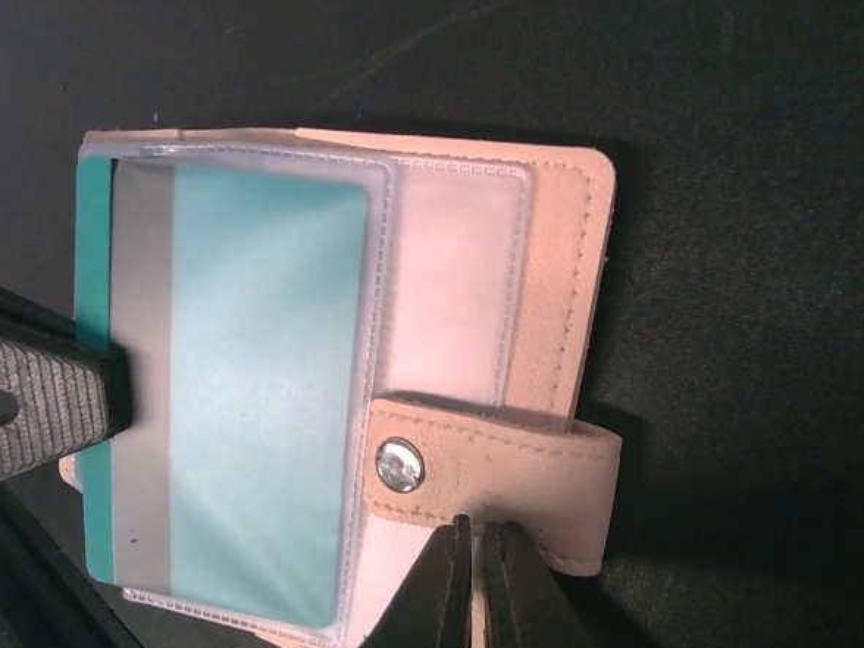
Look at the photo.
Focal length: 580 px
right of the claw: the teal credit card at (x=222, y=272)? no
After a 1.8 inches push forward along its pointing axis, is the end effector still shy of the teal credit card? no
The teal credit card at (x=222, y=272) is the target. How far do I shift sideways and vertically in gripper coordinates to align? 1.9 inches to the left, 1.6 inches up
